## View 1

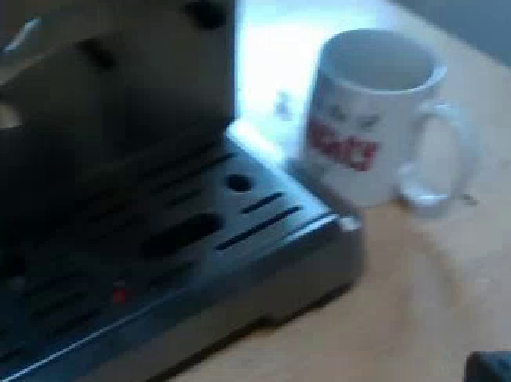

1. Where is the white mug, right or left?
right
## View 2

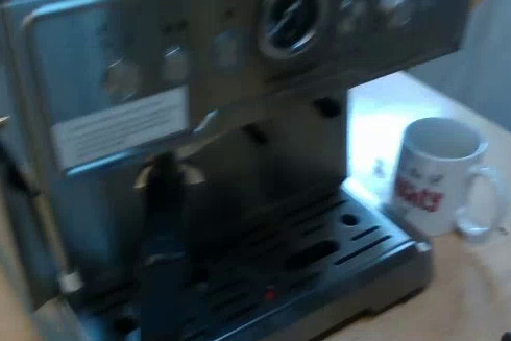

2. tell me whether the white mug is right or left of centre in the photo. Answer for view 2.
right
